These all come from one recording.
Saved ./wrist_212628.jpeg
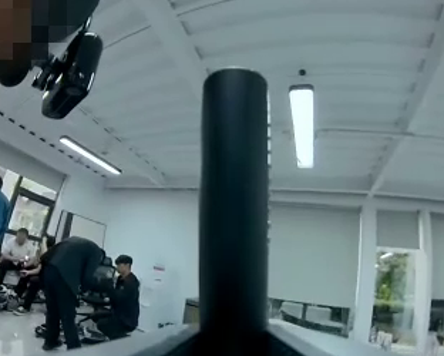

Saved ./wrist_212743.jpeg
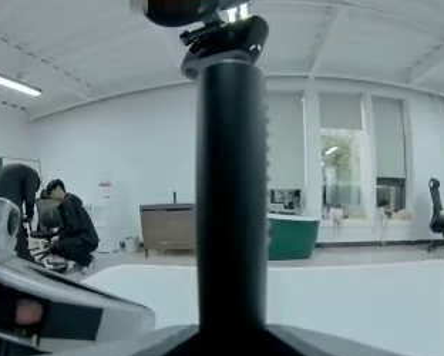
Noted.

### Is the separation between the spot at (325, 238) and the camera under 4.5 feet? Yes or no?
No.

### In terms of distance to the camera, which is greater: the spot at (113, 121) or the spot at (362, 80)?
spot at (113, 121)

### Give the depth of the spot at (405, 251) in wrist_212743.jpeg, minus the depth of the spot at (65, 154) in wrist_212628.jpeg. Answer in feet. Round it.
-5

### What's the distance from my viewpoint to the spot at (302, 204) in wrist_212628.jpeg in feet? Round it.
11

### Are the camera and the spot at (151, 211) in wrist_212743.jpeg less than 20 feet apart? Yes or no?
Yes.

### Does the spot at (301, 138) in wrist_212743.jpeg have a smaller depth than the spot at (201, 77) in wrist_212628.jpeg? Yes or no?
No.

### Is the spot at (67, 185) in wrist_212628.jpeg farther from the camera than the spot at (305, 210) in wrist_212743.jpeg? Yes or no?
Yes.

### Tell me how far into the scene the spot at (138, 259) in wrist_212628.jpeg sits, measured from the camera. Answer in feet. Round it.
12

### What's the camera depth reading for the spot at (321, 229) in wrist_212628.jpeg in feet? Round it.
10

